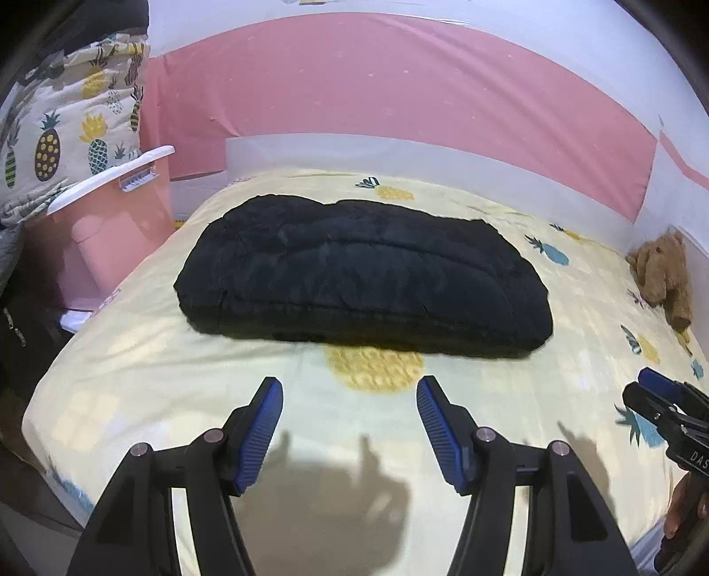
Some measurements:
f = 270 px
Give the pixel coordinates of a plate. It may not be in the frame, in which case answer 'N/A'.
N/A
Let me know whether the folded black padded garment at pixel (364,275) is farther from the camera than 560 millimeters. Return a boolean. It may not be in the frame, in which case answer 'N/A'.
false
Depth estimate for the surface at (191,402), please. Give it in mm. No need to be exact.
229
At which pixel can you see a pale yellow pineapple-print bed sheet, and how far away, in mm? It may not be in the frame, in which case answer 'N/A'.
(532,399), 279 millimeters
